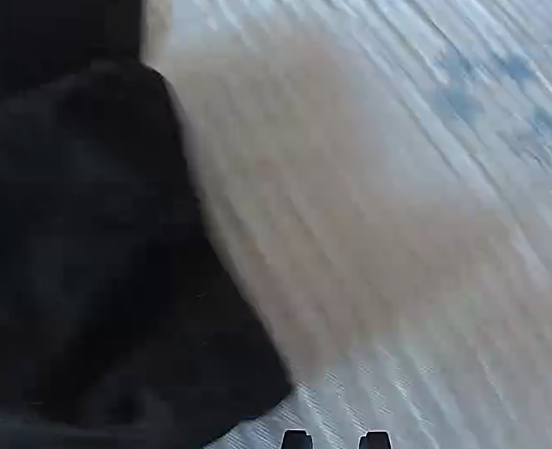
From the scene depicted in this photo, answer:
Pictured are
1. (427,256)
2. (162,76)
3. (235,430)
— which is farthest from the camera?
(162,76)

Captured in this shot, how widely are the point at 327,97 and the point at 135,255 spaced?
8.9 cm

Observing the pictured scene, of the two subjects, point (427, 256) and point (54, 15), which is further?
point (54, 15)

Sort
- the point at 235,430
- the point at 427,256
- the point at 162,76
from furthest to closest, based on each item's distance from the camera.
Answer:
the point at 162,76 > the point at 427,256 > the point at 235,430

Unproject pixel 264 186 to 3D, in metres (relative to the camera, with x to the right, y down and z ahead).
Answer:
(-0.004, -0.013, 0.175)

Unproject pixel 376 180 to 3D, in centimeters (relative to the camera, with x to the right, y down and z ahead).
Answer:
(3.3, -1.5, 17.6)

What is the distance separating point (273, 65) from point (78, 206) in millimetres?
89

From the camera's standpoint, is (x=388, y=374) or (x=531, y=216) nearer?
(x=388, y=374)

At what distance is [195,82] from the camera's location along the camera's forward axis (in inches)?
7.67

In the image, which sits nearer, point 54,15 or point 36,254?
point 36,254

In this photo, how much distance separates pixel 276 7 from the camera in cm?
21.3

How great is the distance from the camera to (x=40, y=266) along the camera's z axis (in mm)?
154

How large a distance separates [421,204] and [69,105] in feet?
0.42

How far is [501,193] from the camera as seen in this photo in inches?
6.83

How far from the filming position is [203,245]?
0.525ft

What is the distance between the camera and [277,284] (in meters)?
0.16

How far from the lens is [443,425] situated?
0.14 meters

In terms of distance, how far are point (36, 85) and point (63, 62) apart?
0.01m

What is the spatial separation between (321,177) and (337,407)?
7.5 centimetres

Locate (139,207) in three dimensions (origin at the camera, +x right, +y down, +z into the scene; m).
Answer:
(-0.043, -0.006, 0.164)

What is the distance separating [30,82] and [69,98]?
2.3cm

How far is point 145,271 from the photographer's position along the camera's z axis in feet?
0.51

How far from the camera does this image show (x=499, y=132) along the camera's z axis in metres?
0.18
